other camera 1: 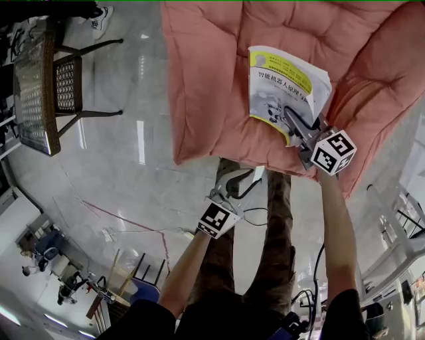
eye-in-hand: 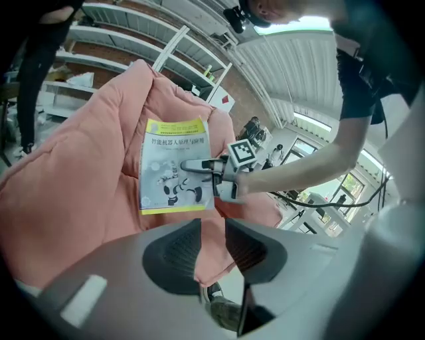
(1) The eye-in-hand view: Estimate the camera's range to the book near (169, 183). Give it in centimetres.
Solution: 23.2
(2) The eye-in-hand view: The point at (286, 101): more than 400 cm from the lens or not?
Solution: no
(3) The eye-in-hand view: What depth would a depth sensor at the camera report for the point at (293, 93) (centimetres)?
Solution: 195.1
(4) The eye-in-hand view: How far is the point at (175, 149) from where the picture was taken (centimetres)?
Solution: 25.1
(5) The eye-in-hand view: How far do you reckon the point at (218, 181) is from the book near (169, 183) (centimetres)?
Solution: 12.2
